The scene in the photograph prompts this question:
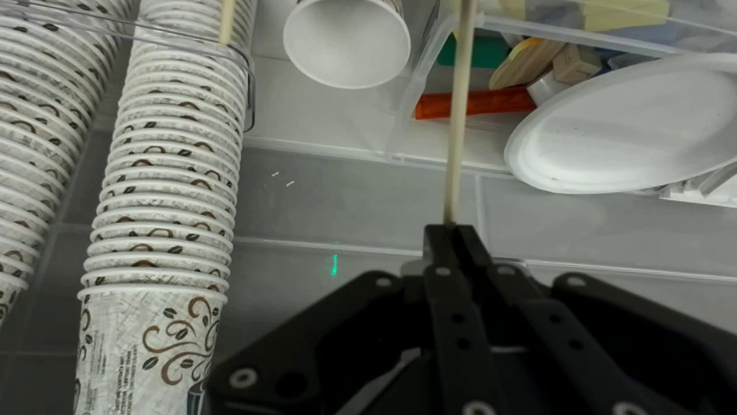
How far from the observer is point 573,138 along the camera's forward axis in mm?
399

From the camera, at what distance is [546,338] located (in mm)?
90

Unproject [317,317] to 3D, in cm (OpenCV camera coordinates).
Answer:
(-1.3, 2.7, 10.4)

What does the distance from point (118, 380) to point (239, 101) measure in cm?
20.6

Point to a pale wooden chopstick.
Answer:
(459,115)

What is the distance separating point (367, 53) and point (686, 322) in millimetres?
251

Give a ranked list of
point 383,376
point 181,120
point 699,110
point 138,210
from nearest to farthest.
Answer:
1. point 383,376
2. point 138,210
3. point 181,120
4. point 699,110

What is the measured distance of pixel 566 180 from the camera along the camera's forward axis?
460mm

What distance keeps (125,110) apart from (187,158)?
2.58 inches

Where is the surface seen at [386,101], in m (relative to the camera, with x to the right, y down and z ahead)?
(0.017, -0.116, 0.455)

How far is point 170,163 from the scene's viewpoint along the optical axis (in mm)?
273

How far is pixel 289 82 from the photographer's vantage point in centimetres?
45.2

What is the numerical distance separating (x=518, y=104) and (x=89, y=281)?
0.418 m

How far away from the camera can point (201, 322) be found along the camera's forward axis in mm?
257

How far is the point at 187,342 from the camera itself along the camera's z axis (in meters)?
0.248

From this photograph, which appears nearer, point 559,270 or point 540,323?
point 540,323

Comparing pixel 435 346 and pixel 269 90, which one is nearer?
pixel 435 346

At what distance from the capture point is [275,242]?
0.402m
